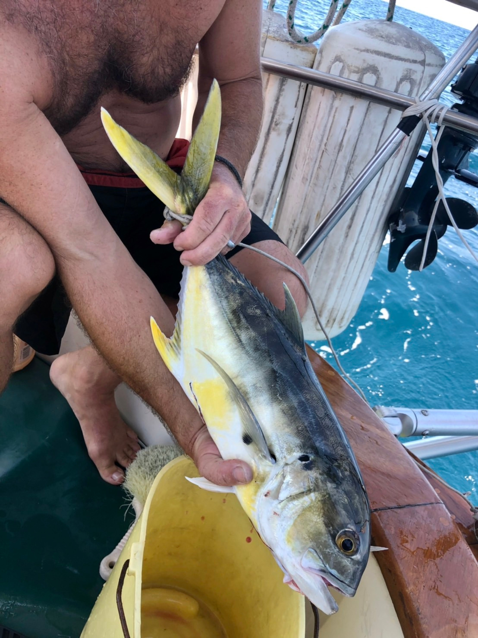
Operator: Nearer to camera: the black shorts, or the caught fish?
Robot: caught fish
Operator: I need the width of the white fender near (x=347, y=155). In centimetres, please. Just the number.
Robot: 24.1
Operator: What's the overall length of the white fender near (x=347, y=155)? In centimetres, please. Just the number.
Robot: 66.3
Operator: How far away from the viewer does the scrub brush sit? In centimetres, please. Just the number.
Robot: 88.6
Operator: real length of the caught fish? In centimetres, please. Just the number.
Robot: 57.9
